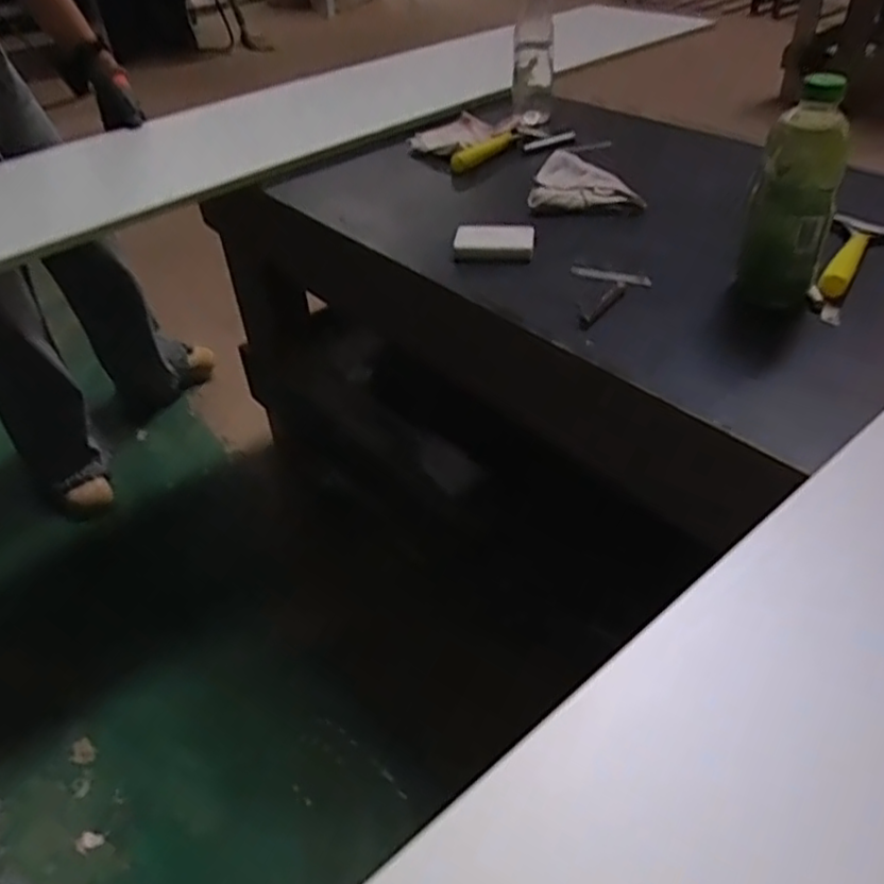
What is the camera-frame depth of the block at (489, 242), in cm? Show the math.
Opposite edges: (452, 242), (534, 244)
Actual size across the line of sight ~ 10.7 cm
Size in pixels = sqrt((534 - 452)**2 + (244 - 242)**2) = 82 px
Focal length ~ 730 px
Depth = focal length * actual size / size in pixels = 730 * 10.7 / 82 = 95.3 cm
